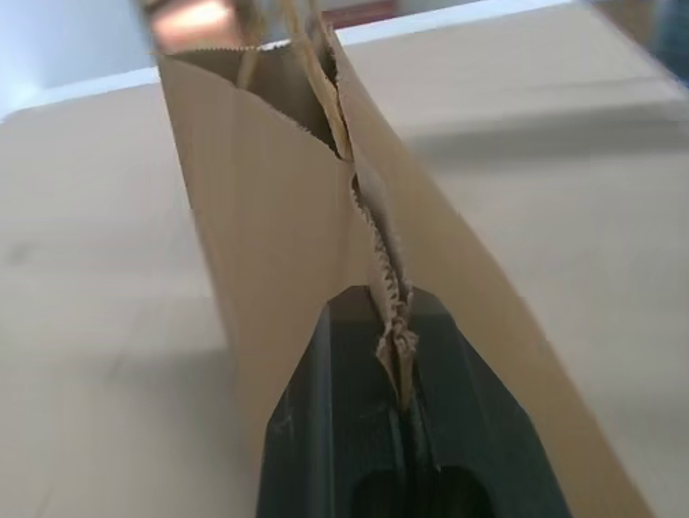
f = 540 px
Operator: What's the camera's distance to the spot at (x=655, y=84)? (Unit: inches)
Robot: 15.2
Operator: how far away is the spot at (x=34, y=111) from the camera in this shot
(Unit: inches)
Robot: 30.0
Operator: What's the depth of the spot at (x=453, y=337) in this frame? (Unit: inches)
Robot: 2.8
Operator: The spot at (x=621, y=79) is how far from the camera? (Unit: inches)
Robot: 16.0
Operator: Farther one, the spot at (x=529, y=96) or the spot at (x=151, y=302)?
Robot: spot at (x=529, y=96)
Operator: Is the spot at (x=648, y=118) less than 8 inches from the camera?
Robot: no
